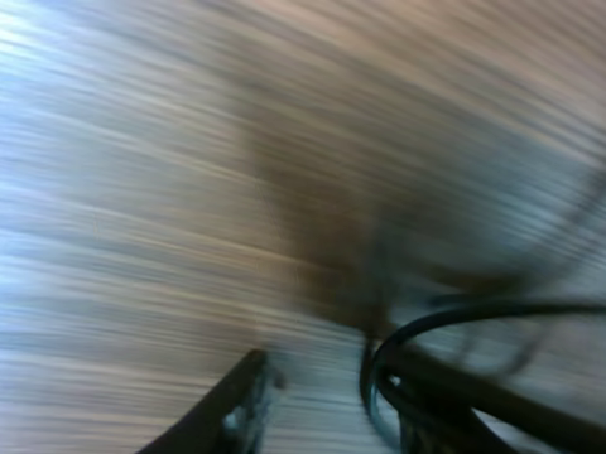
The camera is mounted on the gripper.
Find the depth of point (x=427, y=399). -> Depth: 0.069 m.
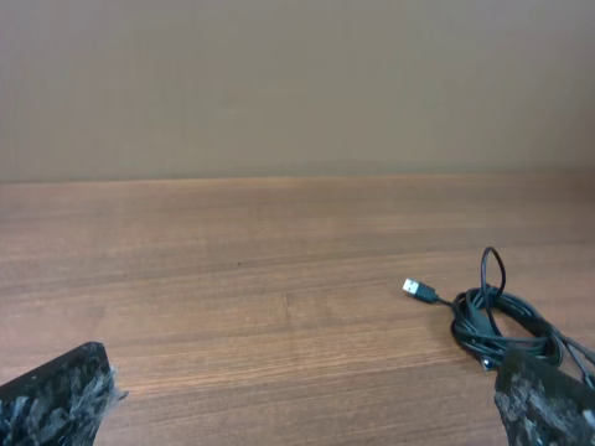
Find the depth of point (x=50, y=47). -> Depth: 0.507 m.
